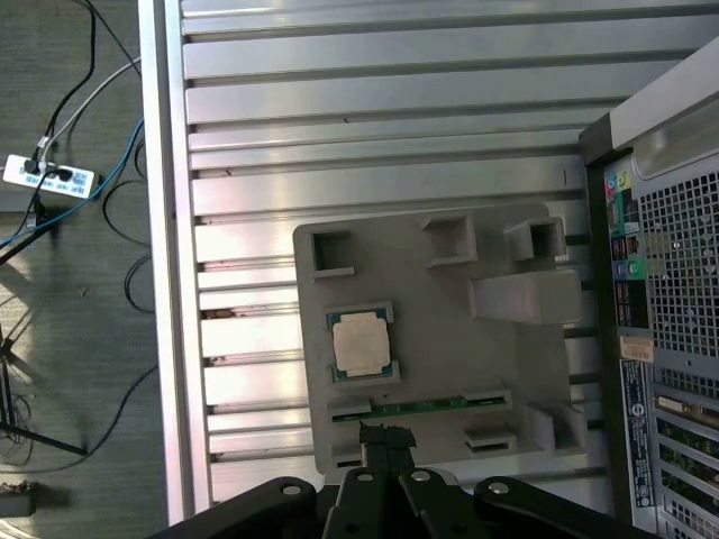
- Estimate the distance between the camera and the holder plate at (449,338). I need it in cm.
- about 37.0 centimetres
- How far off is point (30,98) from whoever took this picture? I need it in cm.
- about 121.4 centimetres
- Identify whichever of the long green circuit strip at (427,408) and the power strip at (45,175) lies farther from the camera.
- the power strip
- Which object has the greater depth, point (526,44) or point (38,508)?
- point (38,508)
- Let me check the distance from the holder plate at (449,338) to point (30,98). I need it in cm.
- about 140.1 centimetres
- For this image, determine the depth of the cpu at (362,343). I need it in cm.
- about 35.3 centimetres
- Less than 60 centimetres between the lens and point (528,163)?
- yes
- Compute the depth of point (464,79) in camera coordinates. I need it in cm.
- about 38.5 centimetres
